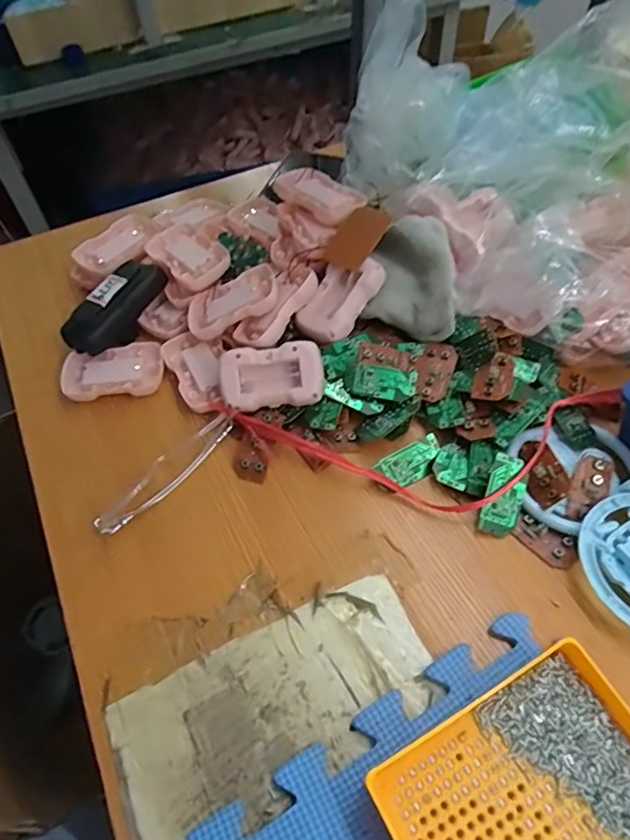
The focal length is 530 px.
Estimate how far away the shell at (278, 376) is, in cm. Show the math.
Edge pixels: (219, 383), (323, 370)
True span ~ 8.7 cm
Span in pixels = sqrt((323 - 219)**2 + (383 - 370)**2) = 105 px
Distance = focal length * true span / span in pixels = 530 * 8.7 / 105 = 43.9 cm
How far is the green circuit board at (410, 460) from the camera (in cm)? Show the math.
Edge pixels: (374, 470), (436, 439)
True span ~ 5.7 cm
Span in pixels = sqrt((436 - 374)**2 + (470 - 439)**2) = 69 px
Distance = focal length * true span / span in pixels = 530 * 5.7 / 69 = 43.8 cm
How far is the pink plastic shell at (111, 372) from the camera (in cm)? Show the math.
Edge pixels: (59, 378), (164, 368)
True span ~ 9.6 cm
Span in pixels = sqrt((164 - 59)**2 + (378 - 368)**2) = 105 px
Distance = focal length * true span / span in pixels = 530 * 9.6 / 105 = 48.5 cm
